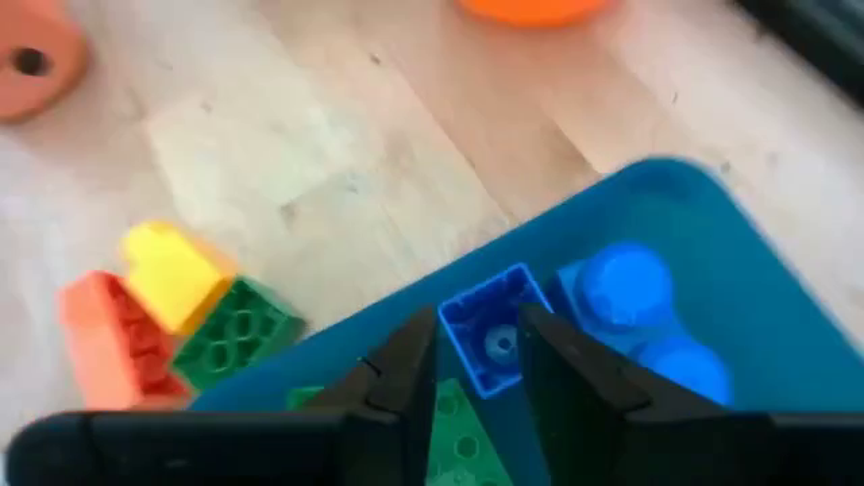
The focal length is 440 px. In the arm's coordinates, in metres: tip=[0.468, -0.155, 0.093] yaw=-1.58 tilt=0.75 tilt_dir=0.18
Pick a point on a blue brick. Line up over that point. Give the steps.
Blue brick: pixel (478, 315)
Where the gripper would land: (484, 340)
Offset right in the picture: about -0.002 m
Offset up in the picture: about 0.009 m
Picture right, in the arm's axes = (cos(yaw), sin(yaw)) = (cos(-1.58), sin(-1.58)) = (-0.009, -1.000)
Picture up, in the arm's axes = (-sin(yaw), cos(yaw)) = (1.000, -0.009)
Move = offset right * picture right + offset up * picture up = -0.002 * (-0.009, -1.000) + 0.009 * (1.000, -0.009) = (0.009, 0.002) m
Target = tip + move = (0.468, -0.155) + (0.009, 0.002) = (0.477, -0.153) m
Length of the move = sqrt(0.009^2 + 0.002^2) = 0.009 m
Lined up to begin with (within 0.02 m)? 0.009 < 0.02, so yes
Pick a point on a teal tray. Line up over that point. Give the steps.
Teal tray: pixel (658, 204)
Where the gripper would land: (484, 340)
Offset right in the picture: about 0.060 m
Offset up in the picture: about 0.045 m
Picture right, in the arm's axes = (cos(yaw), sin(yaw)) = (cos(-1.58), sin(-1.58)) = (-0.009, -1.000)
Picture up, in the arm's axes = (-sin(yaw), cos(yaw)) = (1.000, -0.009)
Move = offset right * picture right + offset up * picture up = 0.060 * (-0.009, -1.000) + 0.045 * (1.000, -0.009) = (0.044, -0.060) m
Target = tip + move = (0.468, -0.155) + (0.044, -0.060) = (0.512, -0.215) m
Length of the move = sqrt(0.044^2 + (-0.060)^2) = 0.074 m
Lined up to begin with (within 0.02 m)? 0.074 >= 0.02, so no
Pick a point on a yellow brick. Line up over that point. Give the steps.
Yellow brick: pixel (181, 274)
Where the gripper would land: (484, 340)
Offset right in the picture: about -0.127 m
Offset up in the picture: about 0.033 m
Picture right, in the arm's axes = (cos(yaw), sin(yaw)) = (cos(-1.58), sin(-1.58)) = (-0.009, -1.000)
Picture up, in the arm's axes = (-sin(yaw), cos(yaw)) = (1.000, -0.009)
Move = offset right * picture right + offset up * picture up = -0.127 * (-0.009, -1.000) + 0.033 * (1.000, -0.009) = (0.034, 0.127) m
Target = tip + move = (0.468, -0.155) + (0.034, 0.127) = (0.502, -0.028) m
Length of the move = sqrt(0.034^2 + 0.127^2) = 0.131 m
Lined up to begin with (within 0.02 m)? 0.131 >= 0.02, so no
